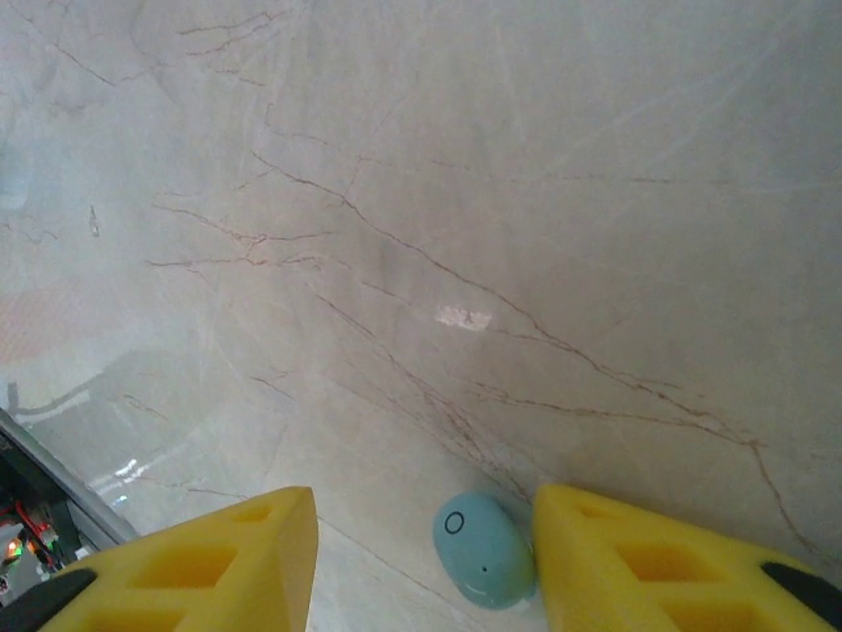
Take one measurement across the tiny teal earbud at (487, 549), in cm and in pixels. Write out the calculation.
Actual size ≈ 1.6 cm
Opposite edges: (450, 577), (516, 529)
Apparent size = √((516 - 450)² + (577 - 529)²) = 82 px
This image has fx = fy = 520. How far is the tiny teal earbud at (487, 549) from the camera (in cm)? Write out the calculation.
Distance from the camera = focal length · actual size / apparent size = 520 · 1.6 / 82 = 10.1 cm
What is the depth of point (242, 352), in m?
0.141
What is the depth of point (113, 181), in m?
0.153
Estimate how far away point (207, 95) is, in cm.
11.4
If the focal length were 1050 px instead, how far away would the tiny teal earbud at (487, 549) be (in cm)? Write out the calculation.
Distance from the camera = focal length · actual size / apparent size = 1050 · 1.6 / 82 = 20.5 cm
